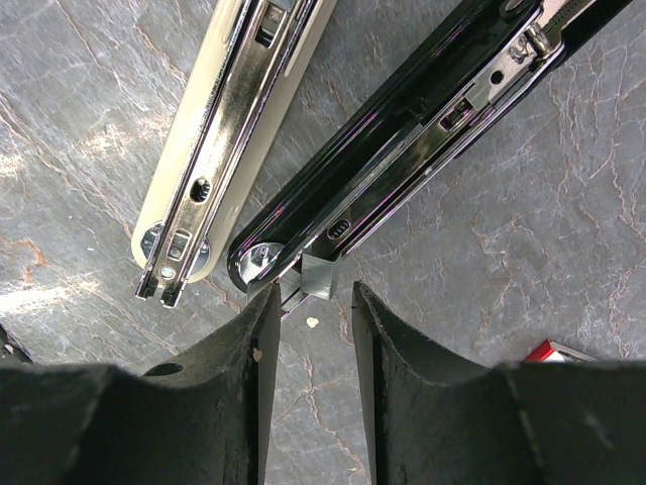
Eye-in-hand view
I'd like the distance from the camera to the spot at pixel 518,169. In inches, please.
Estimated at 6.6 inches.
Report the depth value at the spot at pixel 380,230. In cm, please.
Roughly 18.0 centimetres from the viewpoint.
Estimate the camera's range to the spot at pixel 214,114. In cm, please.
It's roughly 11.9 centimetres from the lens.
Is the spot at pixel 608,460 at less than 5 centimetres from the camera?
Yes.
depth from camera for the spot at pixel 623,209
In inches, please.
Roughly 7.2 inches from the viewpoint.
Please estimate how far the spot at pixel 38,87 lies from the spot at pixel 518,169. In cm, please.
Straight line: 18.7 centimetres.
